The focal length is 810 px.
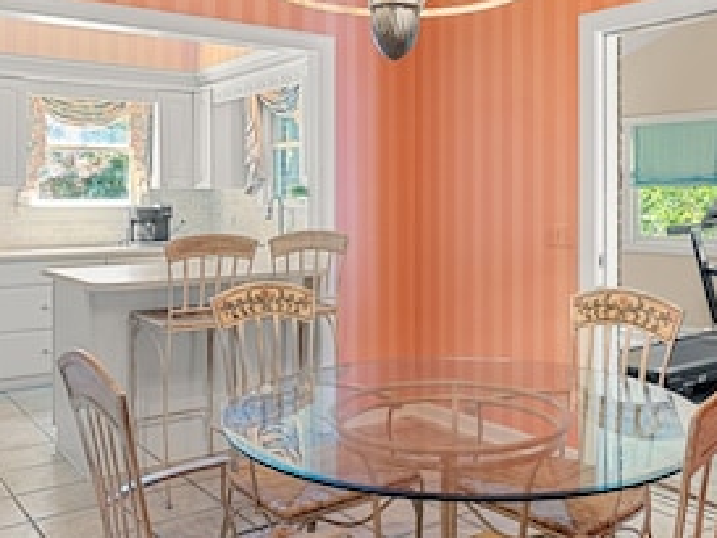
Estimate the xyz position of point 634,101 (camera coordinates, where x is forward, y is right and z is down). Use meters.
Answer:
(6.58, 2.31, -1.41)

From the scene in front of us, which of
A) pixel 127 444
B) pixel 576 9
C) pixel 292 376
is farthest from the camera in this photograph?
pixel 576 9

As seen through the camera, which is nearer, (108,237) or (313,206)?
(313,206)

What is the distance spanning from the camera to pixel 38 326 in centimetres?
568

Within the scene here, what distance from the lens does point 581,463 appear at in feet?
6.22

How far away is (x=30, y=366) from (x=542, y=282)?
11.8 ft

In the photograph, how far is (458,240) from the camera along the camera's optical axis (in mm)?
4556

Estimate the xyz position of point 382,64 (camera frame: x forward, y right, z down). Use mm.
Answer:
(4591, 142, -1183)

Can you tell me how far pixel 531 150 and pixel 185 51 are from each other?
11.9 ft

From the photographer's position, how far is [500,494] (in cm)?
169

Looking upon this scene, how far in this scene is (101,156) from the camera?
6676 millimetres

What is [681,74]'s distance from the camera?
20.4ft

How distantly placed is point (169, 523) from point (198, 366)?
872 millimetres

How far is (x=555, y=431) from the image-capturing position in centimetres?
208

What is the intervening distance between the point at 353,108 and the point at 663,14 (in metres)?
1.77

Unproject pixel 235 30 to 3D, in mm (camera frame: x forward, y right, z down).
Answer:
(4060, -619, -1214)

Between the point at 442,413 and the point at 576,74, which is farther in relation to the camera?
the point at 576,74

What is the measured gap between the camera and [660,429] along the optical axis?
6.90 ft

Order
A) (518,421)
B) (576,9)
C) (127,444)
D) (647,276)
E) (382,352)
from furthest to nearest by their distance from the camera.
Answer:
(647,276) → (382,352) → (576,9) → (518,421) → (127,444)

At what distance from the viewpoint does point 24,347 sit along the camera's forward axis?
5.63 meters

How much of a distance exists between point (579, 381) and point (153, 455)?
220cm

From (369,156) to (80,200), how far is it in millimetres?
3045
